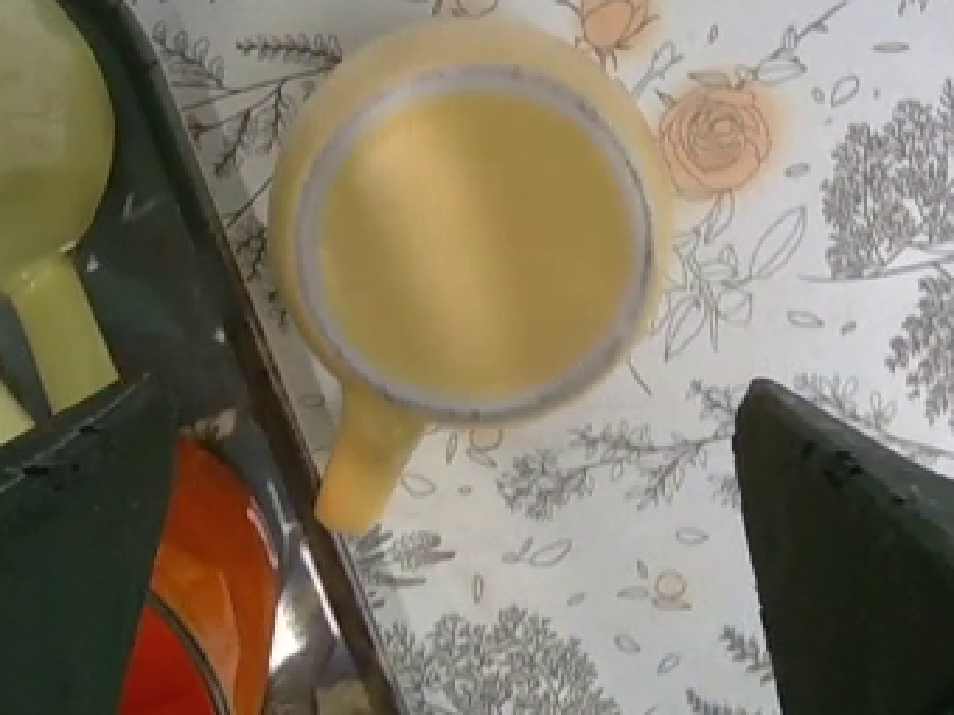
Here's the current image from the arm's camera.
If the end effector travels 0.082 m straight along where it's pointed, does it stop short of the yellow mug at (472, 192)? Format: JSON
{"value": false}
